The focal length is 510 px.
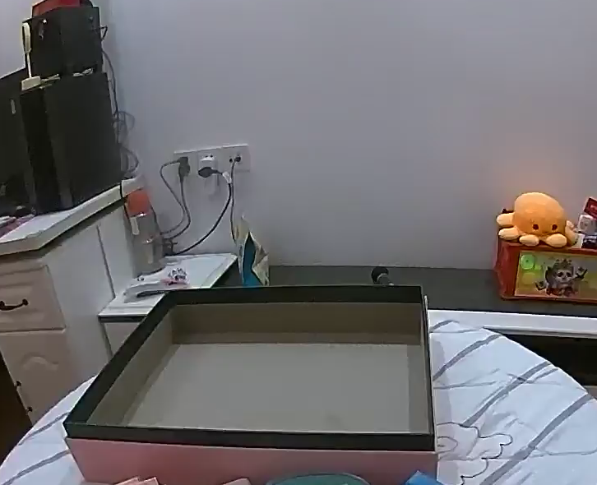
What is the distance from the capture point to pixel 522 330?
1.112m

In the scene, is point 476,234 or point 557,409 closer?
point 557,409

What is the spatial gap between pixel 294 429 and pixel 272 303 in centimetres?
17.3

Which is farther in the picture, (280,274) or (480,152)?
(280,274)

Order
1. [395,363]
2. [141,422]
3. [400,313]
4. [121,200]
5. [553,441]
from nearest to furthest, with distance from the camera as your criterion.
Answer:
[553,441] < [141,422] < [395,363] < [400,313] < [121,200]

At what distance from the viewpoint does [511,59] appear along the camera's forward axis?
50.03 inches

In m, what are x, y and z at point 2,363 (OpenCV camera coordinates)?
(-1.426, 0.465, 2.082)

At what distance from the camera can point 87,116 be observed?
4.566ft

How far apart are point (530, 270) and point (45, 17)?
150.9cm

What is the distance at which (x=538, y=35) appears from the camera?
48.39 inches

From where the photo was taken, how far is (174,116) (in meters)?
1.541

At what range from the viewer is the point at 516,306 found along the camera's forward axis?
1220mm

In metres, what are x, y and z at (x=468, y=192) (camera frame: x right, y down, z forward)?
(0.480, -0.159, 1.417)

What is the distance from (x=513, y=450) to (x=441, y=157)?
1.167 metres

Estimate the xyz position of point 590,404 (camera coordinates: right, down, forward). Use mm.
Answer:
(259, 133, 380)

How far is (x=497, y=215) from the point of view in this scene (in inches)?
55.82

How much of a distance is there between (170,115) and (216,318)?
1147 mm

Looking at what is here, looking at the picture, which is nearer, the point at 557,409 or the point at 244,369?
the point at 557,409

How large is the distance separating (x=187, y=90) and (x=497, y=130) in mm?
913

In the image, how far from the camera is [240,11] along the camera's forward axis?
1395mm

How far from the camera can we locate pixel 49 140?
1278 mm

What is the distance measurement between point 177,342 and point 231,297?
0.082 m

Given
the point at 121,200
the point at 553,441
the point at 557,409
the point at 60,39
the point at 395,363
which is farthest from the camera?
the point at 121,200
